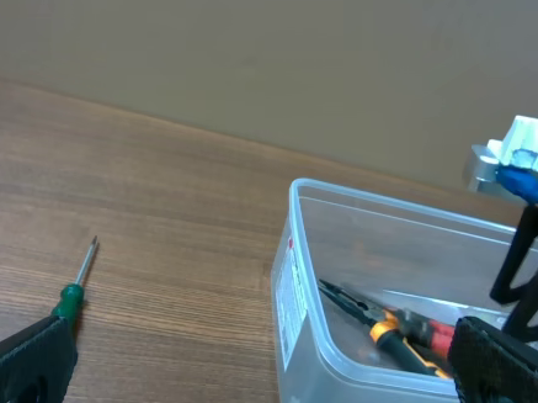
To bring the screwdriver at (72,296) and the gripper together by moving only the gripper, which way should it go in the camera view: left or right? Left
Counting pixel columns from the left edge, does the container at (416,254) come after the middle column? Yes
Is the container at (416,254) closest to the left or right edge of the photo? Right
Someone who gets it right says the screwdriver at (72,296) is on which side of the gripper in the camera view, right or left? Left
